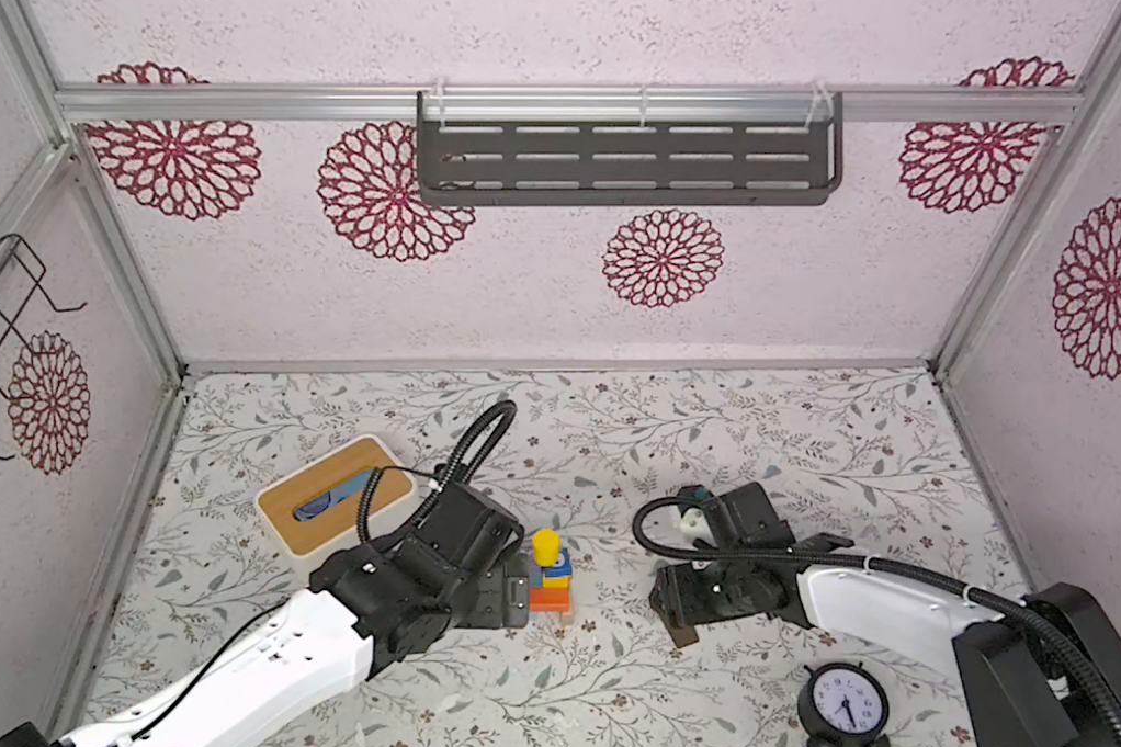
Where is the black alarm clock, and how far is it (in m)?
(842, 706), 0.875 m
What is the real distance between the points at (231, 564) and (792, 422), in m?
0.790
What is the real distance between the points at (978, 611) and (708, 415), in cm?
67.3
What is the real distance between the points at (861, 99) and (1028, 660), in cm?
70.2
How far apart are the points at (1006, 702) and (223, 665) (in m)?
0.465
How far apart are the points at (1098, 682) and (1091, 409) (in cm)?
60.1
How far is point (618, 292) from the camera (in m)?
1.202
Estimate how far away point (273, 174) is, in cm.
103.9
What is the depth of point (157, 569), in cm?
102.2
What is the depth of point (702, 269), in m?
1.173
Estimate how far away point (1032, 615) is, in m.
0.520
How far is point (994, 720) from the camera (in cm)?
49.1
